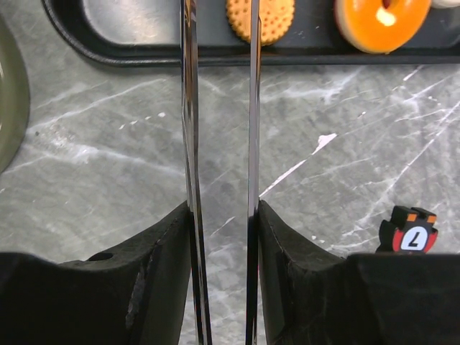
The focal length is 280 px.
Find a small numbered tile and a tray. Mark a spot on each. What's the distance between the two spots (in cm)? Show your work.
Small numbered tile: at (410, 233), depth ≈ 26.9 cm
Tray: at (117, 32), depth ≈ 18.5 cm
Offset in the image plane ≈ 28.8 cm
Depth offset = 26.9 - 18.5 = 8.4 cm
Straight-line distance = √(offset in the image plane² + depth offset²) = √(28.8² + 8.4²) = 30.0 cm
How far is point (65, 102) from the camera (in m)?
0.188
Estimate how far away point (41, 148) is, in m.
0.191
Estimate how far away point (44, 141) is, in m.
0.191
